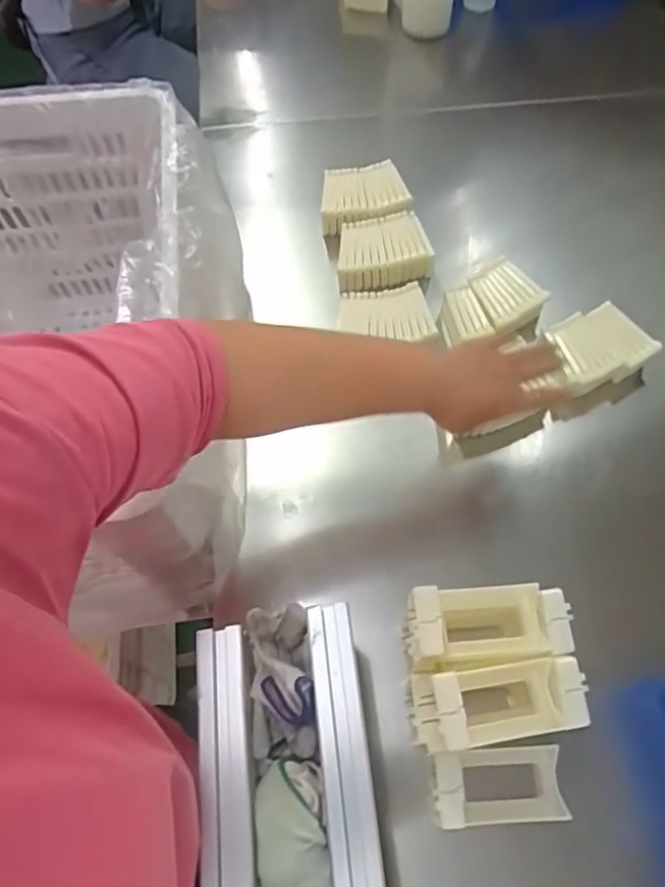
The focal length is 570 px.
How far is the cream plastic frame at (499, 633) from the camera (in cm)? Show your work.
Endpoints: (403, 631), (572, 615)
Physical size ≈ 13.3 cm
Size in pixels = √((572 − 403)² + (631 − 615)²) = 170 px
Distance from the camera = focal length × physical size ÷ size in pixels = 570 × 13.3 ÷ 170 = 44.6 cm
